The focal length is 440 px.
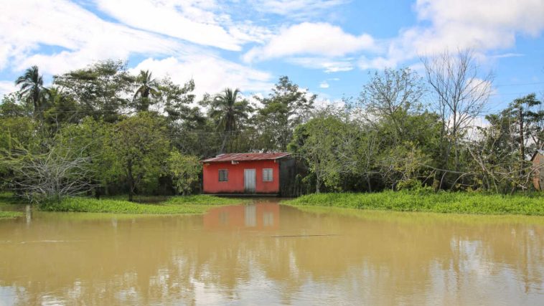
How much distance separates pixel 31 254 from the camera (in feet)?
27.2

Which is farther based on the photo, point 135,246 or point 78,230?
point 78,230

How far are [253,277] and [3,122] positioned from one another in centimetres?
1972

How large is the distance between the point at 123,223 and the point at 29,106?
18884mm

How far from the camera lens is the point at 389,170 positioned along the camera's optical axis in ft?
61.1

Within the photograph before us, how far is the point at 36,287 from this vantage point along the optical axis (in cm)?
599

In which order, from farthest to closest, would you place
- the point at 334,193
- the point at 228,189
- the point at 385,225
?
the point at 228,189
the point at 334,193
the point at 385,225

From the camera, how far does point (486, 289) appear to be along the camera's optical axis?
5.77 metres

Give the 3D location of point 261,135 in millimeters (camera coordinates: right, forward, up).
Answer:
(-833, 35500, 1436)

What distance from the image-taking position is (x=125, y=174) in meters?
22.7

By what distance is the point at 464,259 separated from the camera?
7746 millimetres

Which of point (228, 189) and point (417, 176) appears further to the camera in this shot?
point (228, 189)

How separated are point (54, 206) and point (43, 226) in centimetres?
457

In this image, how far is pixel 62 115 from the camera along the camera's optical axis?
29.3 m

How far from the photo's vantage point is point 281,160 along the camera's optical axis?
26031 millimetres

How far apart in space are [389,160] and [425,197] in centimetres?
232

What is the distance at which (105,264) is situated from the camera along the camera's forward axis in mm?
7418

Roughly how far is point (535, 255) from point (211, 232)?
698 centimetres

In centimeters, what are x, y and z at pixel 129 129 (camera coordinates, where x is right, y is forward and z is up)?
(-674, 2100, 112)

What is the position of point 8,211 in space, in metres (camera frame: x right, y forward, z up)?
(-10.27, 17.33, -2.27)

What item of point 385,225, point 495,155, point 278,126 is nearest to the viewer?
point 385,225

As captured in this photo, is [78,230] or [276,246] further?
[78,230]

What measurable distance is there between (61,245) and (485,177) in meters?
14.7
